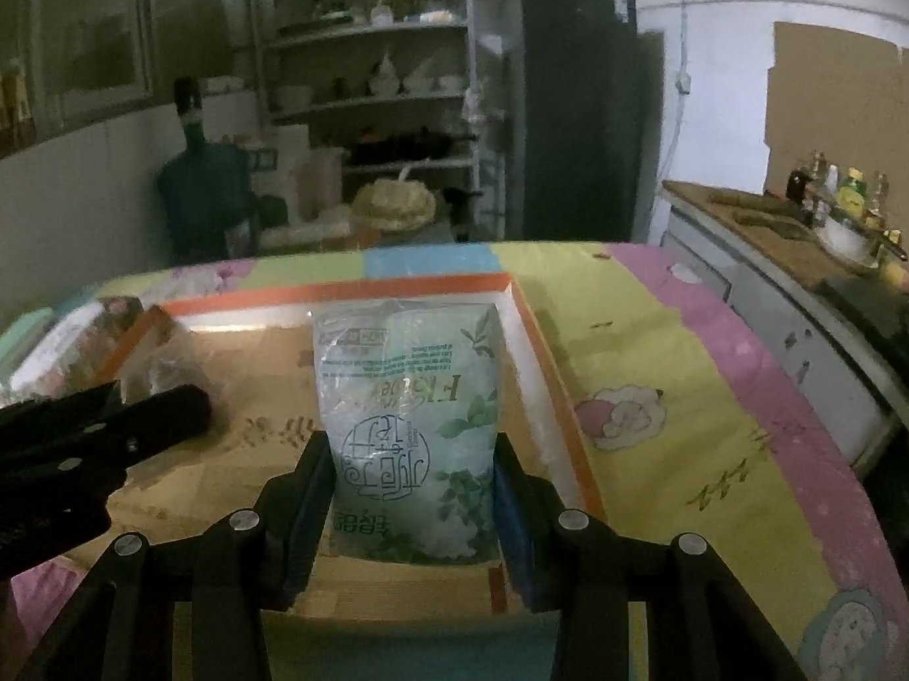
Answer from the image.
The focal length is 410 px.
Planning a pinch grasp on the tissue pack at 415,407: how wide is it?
That'd be about 4.7 cm.

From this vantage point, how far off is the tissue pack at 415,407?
Its depth is about 10.5 cm.

